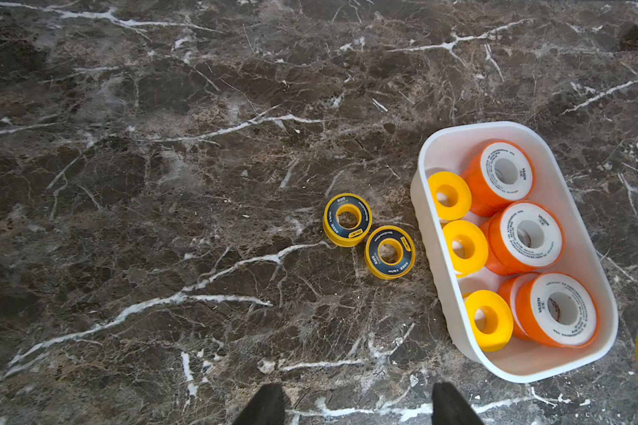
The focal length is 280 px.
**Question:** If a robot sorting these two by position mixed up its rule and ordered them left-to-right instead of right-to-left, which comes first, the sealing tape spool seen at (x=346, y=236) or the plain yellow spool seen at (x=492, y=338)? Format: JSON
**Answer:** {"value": "the sealing tape spool"}

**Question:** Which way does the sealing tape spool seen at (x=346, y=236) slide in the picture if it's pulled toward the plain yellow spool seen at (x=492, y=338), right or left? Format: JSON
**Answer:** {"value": "right"}

